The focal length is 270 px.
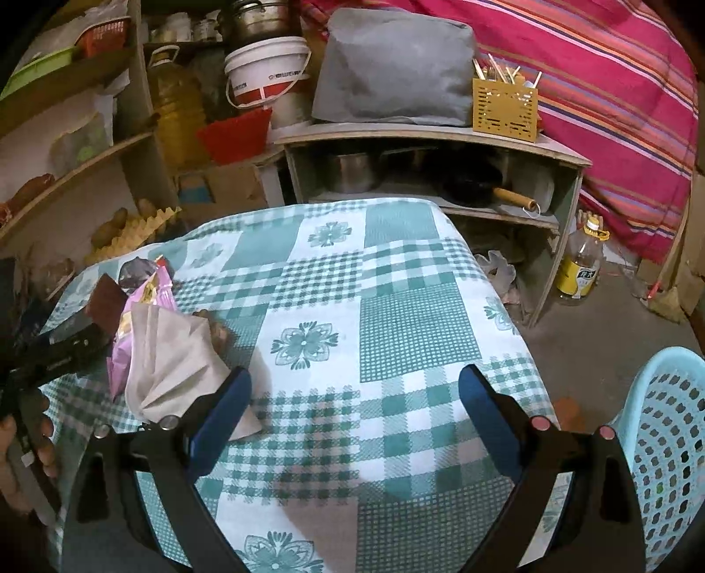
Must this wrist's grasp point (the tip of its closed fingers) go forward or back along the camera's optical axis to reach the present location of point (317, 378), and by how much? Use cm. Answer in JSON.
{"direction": "forward", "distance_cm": 3.9}

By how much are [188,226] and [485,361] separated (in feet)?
2.84

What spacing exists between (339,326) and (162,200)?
800 mm

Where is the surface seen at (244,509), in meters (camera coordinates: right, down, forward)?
(-0.060, 0.120, 0.102)

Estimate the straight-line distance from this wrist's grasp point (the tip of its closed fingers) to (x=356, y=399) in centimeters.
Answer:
3.8

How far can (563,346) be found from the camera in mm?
672

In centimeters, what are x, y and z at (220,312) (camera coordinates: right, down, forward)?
(-12.2, 2.1, 22.8)

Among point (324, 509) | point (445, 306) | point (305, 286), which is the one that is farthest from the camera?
point (305, 286)

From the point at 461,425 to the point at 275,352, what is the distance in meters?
0.14

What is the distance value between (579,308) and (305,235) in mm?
1032

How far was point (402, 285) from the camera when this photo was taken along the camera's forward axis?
22.2cm

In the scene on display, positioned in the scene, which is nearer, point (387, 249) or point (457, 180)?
point (387, 249)

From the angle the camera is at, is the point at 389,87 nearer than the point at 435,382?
No

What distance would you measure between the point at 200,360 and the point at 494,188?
636mm

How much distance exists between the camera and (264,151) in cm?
65.3

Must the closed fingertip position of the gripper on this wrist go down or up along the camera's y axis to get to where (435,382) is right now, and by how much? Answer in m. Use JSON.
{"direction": "down", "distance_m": 0.020}

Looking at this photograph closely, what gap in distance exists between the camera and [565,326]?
72.4cm

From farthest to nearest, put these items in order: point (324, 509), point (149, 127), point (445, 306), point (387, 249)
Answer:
1. point (149, 127)
2. point (387, 249)
3. point (445, 306)
4. point (324, 509)

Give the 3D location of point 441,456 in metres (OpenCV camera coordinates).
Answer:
(0.046, 0.088, 0.118)

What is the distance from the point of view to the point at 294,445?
0.13 meters

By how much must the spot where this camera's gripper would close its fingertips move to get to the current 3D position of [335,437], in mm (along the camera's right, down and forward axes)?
(-11, 46, 7)

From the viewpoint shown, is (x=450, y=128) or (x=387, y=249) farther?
(x=450, y=128)

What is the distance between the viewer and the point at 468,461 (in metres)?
0.11

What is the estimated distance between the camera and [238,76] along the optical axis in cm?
62.2

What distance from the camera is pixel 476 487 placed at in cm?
10.0

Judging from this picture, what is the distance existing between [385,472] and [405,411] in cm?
3.8

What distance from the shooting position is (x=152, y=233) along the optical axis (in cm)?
56.9
